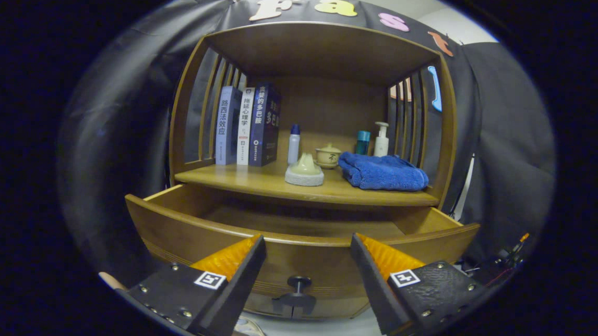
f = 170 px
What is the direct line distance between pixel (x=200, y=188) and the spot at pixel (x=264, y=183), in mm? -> Around 174 mm.
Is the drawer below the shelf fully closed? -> No, it's open.
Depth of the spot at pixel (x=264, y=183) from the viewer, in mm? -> Around 304 mm.
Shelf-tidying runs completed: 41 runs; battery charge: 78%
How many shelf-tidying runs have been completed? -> 41 shelf-tidying runs have been completed.
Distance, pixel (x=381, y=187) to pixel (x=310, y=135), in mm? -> Around 372 mm.
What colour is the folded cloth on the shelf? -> The folded cloth is blue.
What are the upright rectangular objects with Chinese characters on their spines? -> They are books.
